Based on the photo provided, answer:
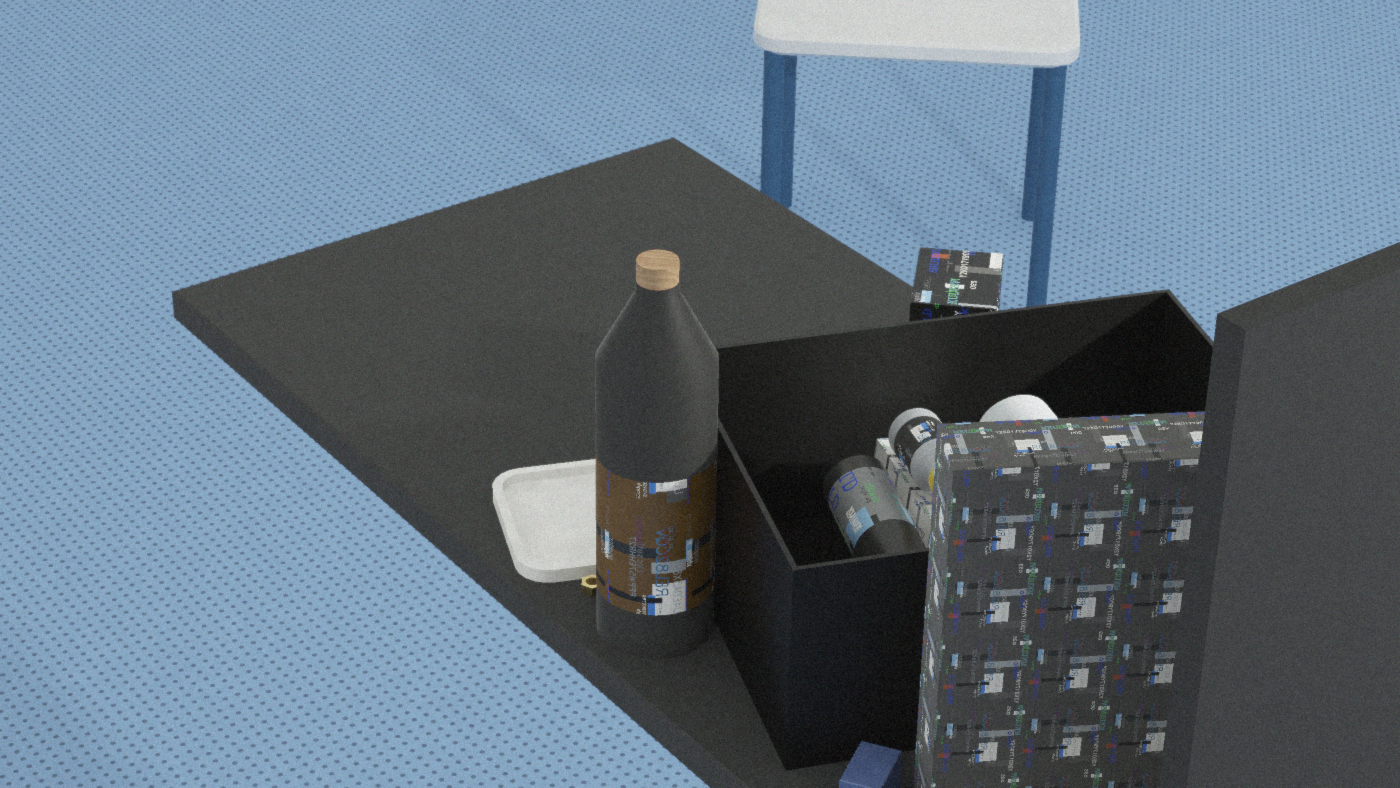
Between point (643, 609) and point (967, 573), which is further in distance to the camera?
point (643, 609)

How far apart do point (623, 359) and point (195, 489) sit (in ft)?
6.011

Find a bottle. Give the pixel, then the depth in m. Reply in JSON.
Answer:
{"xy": [656, 470], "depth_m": 2.040}

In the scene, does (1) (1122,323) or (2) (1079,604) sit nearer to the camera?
(2) (1079,604)

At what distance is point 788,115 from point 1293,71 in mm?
1033

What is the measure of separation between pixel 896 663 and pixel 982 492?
0.723 feet

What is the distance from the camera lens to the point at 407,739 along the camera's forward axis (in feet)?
10.814

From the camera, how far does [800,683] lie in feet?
6.495

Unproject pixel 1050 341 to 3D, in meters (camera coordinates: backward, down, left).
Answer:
(-2.258, -0.041, -0.275)

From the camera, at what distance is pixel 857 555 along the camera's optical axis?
2102mm

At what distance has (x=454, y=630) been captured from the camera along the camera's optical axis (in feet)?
11.412

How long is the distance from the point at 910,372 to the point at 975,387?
0.059 meters

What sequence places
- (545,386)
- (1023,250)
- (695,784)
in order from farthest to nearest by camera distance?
1. (1023,250)
2. (695,784)
3. (545,386)

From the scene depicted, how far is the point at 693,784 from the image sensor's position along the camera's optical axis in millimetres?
3234

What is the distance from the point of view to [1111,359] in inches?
89.89

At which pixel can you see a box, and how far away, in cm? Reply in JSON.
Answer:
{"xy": [1054, 600], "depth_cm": 186.6}

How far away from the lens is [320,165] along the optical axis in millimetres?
4537

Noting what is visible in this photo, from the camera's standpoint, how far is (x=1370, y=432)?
153.4 centimetres

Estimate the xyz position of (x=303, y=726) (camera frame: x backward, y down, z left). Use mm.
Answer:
(-3314, 382, 456)
